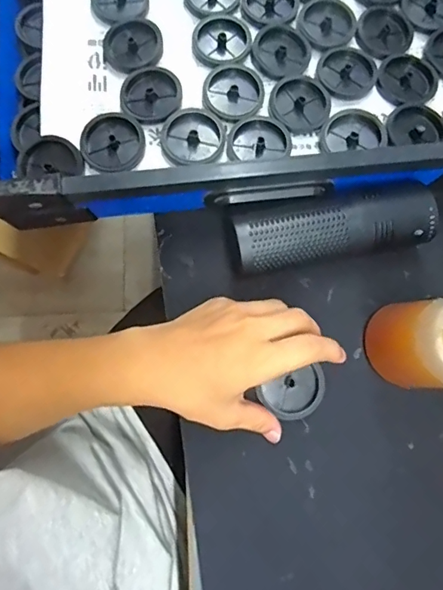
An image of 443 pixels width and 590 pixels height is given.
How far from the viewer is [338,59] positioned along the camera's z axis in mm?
388

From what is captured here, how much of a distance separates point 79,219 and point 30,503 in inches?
8.60

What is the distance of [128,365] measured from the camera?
1.097 ft

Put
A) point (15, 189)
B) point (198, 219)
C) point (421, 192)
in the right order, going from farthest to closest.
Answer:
point (198, 219), point (421, 192), point (15, 189)

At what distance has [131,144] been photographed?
0.372m

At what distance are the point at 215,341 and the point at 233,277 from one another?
86mm

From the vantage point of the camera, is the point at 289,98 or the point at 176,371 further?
the point at 289,98

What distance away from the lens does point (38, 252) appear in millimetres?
838

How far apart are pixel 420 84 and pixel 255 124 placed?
158 mm

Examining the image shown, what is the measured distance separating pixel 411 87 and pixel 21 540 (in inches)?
18.49

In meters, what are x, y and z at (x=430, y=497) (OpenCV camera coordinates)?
(0.164, 0.153, 0.393)

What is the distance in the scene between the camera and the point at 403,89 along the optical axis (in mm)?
389

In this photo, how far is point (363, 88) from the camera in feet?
1.267

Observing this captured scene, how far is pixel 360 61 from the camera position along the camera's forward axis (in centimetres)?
38.8

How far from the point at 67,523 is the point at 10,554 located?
0.067 m

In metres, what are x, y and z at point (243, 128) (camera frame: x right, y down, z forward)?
(0.019, -0.146, 0.374)

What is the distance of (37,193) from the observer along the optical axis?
0.309 metres

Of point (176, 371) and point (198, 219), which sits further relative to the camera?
point (198, 219)

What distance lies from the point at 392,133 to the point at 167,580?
1.429 ft

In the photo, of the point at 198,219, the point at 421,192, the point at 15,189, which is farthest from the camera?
the point at 198,219

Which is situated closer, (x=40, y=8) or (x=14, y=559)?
(x=14, y=559)

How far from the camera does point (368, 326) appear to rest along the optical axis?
38.8 cm

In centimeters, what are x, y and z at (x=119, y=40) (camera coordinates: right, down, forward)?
(-9.5, -23.7, 38.6)
